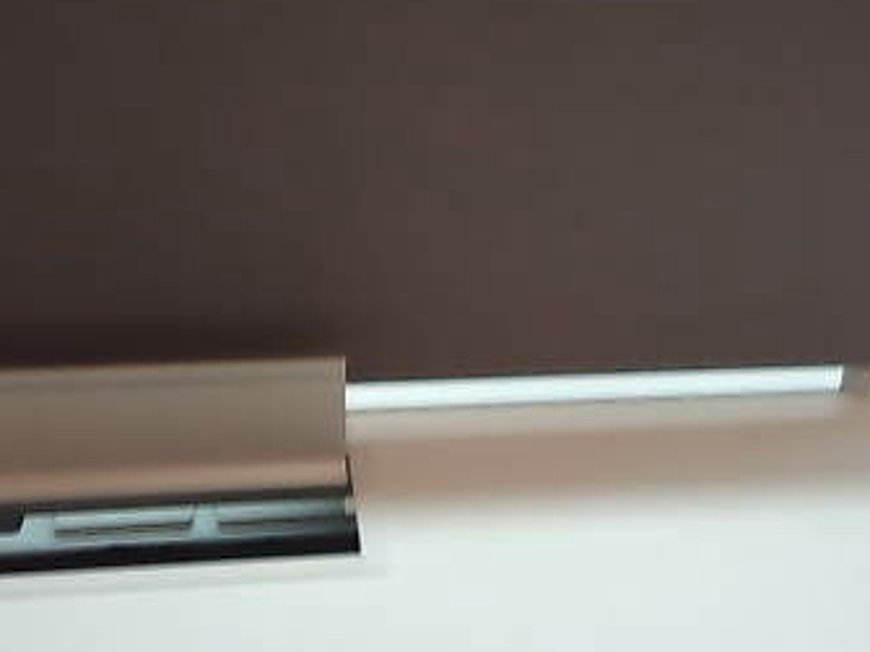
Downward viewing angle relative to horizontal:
24°
